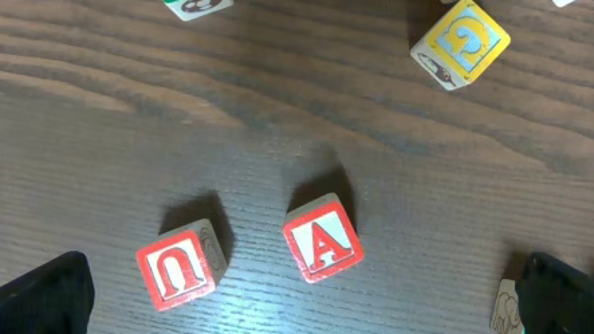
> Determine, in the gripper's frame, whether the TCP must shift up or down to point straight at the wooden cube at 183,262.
down
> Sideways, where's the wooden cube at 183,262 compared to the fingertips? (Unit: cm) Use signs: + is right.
-5.3
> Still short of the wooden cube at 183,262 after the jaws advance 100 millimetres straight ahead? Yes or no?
no
